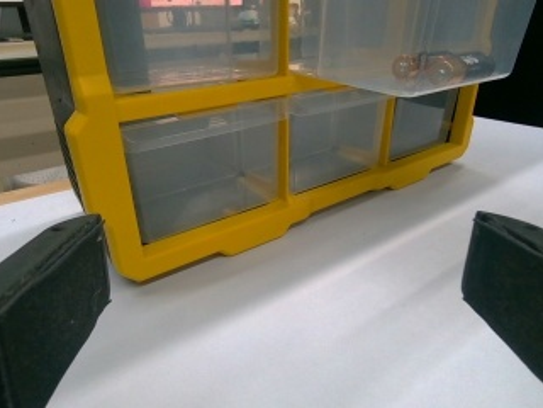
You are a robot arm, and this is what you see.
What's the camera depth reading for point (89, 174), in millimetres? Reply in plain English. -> Approximately 186 mm.
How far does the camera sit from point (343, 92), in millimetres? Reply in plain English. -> Estimated at 282 mm.
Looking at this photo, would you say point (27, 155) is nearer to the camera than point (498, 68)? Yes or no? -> no
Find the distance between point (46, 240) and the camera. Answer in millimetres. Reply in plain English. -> Approximately 75 mm.
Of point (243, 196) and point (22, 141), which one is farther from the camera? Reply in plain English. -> The more distant is point (22, 141).
